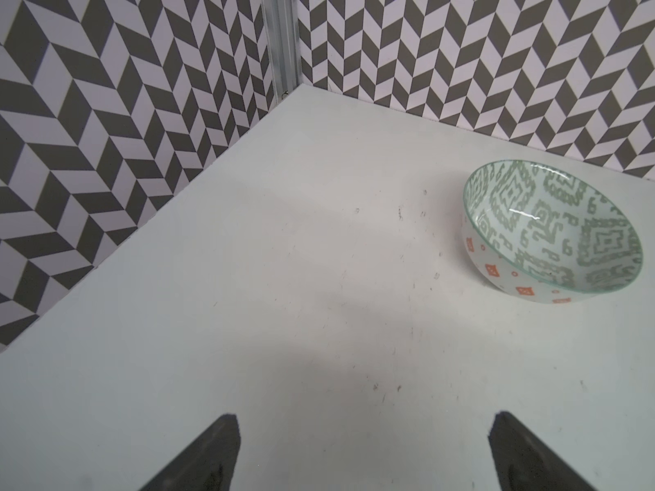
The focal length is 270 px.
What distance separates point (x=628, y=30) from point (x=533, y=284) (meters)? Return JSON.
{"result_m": 0.341}

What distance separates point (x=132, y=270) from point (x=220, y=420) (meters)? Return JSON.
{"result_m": 0.218}

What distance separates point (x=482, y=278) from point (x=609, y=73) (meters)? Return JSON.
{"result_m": 0.318}

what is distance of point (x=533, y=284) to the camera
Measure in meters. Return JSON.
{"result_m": 0.190}

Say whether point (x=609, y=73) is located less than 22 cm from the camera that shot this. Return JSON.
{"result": false}

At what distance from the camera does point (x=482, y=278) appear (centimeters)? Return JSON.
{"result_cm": 24.9}

